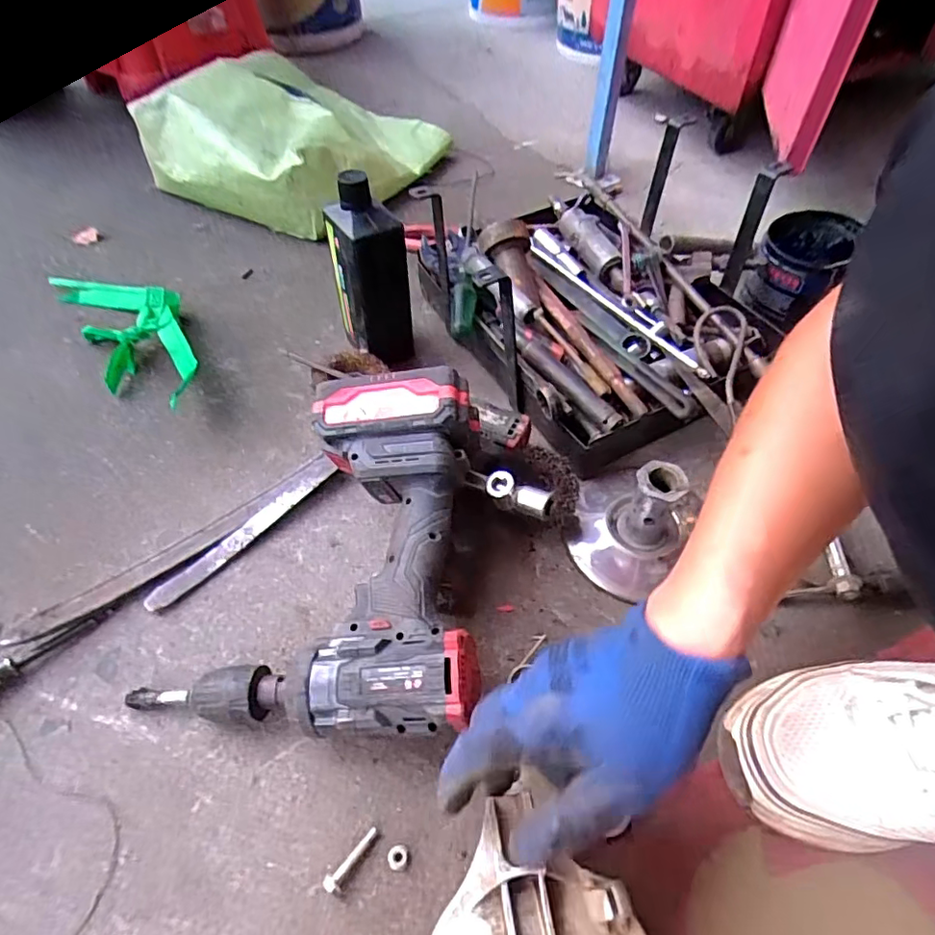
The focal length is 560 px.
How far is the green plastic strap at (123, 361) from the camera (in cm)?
61.5
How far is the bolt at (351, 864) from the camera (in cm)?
33.7
